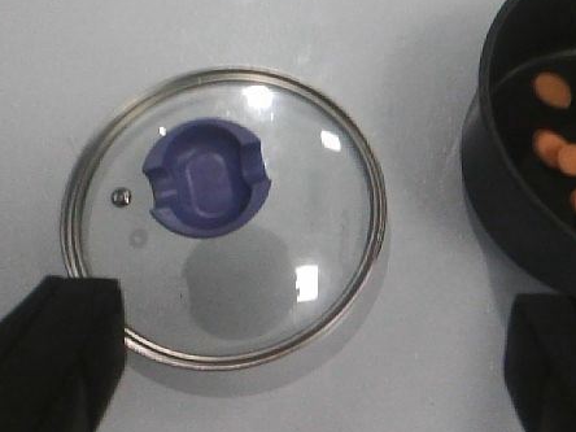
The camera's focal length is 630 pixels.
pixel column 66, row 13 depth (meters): 0.399
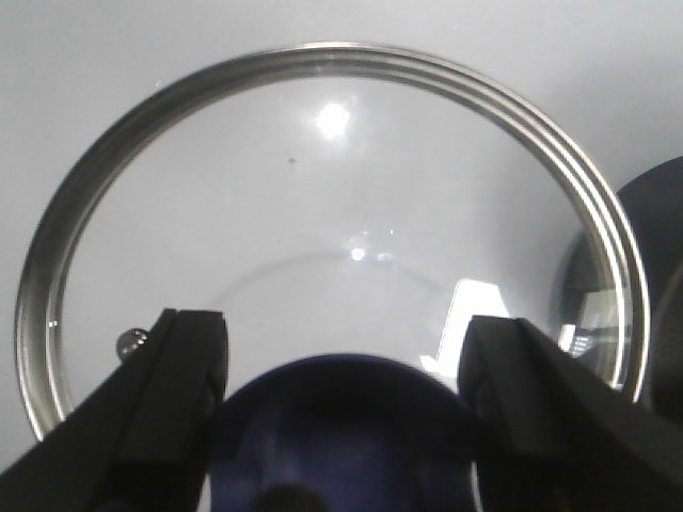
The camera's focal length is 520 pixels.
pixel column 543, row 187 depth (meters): 0.271
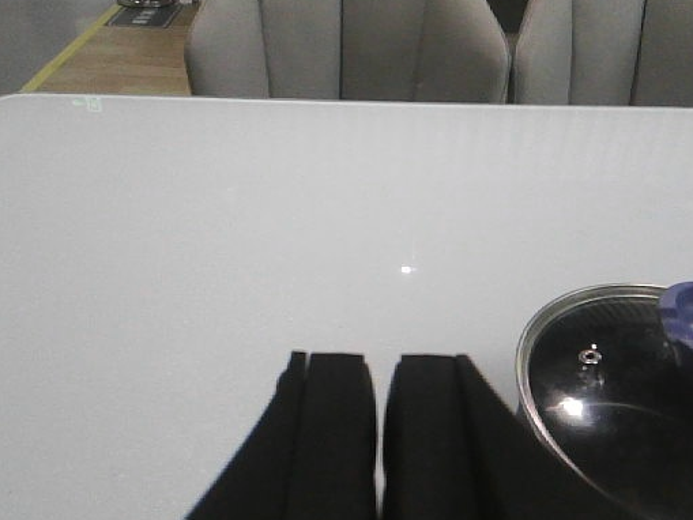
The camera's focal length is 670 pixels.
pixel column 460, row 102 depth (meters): 1.038
